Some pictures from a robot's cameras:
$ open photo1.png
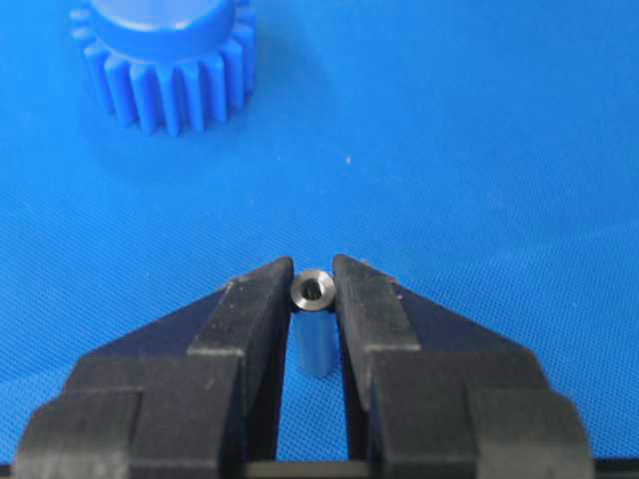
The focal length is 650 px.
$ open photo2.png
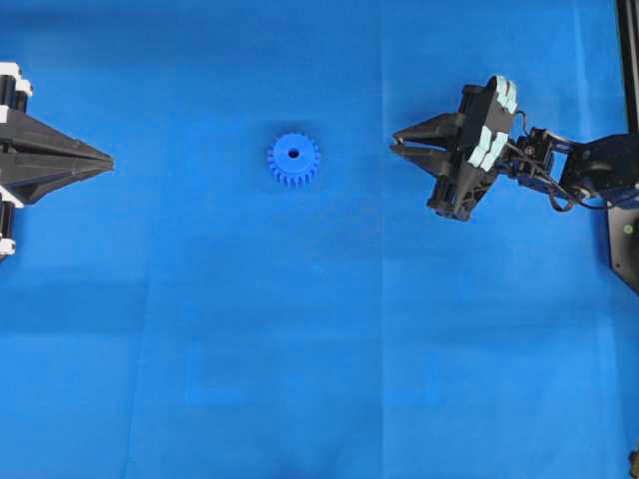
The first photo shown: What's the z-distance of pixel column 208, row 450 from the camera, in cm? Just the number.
7.8
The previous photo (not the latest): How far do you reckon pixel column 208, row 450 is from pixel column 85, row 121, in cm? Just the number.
21.2
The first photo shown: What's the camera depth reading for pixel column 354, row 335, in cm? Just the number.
11.4
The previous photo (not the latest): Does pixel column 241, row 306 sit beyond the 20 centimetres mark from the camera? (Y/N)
N
